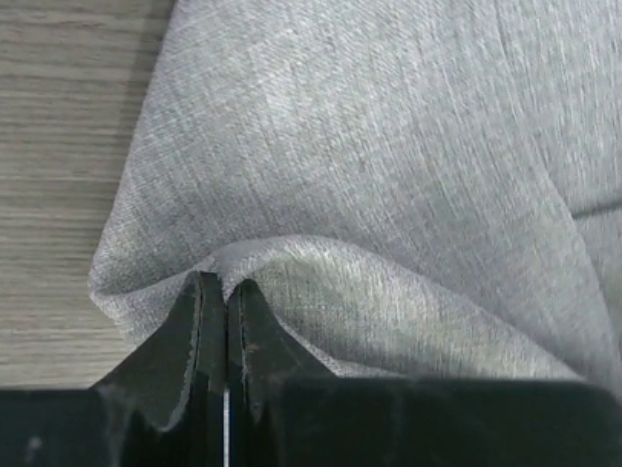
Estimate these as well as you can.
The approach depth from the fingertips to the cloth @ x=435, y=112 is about 0.041 m.
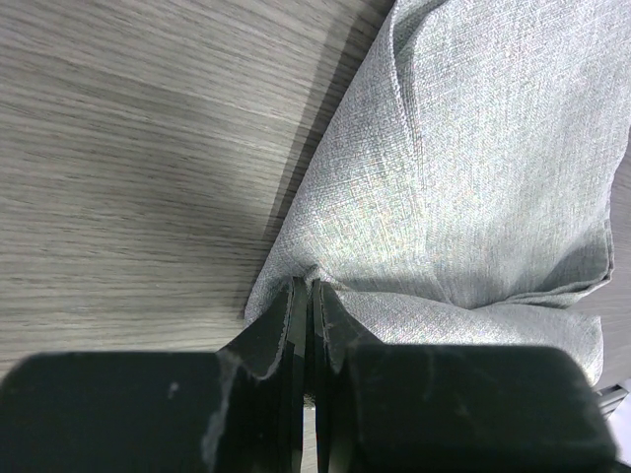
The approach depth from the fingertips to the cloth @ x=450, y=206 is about 0.041 m.
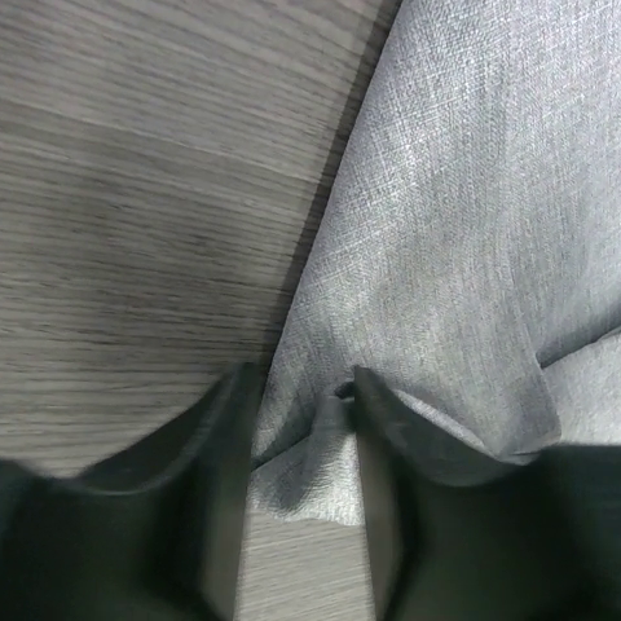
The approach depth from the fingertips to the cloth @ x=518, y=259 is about 0.055 m.
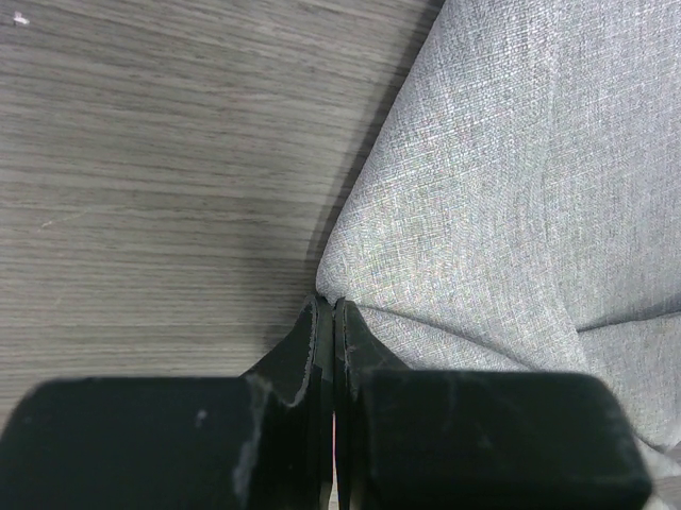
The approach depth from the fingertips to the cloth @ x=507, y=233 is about 0.032 m.
